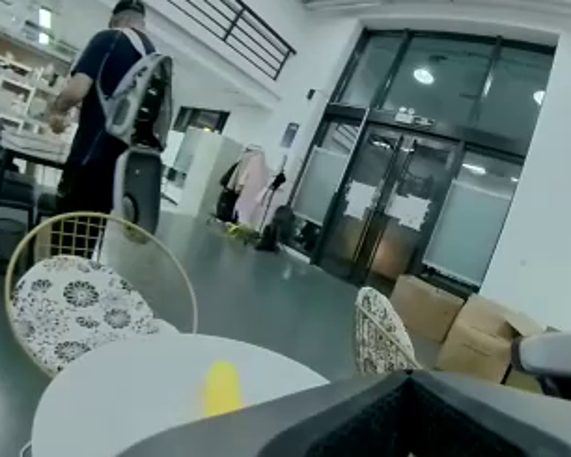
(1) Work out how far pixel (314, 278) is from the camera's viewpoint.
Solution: Approximately 382.9 cm
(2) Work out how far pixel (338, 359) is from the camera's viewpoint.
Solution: Approximately 203.0 cm
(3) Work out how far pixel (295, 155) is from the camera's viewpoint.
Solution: Approximately 480.7 cm
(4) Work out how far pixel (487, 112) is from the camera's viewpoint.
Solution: Approximately 306.6 cm
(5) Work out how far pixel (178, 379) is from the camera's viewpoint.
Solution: Approximately 46.4 cm
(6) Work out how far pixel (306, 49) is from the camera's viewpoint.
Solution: Approximately 516.0 cm
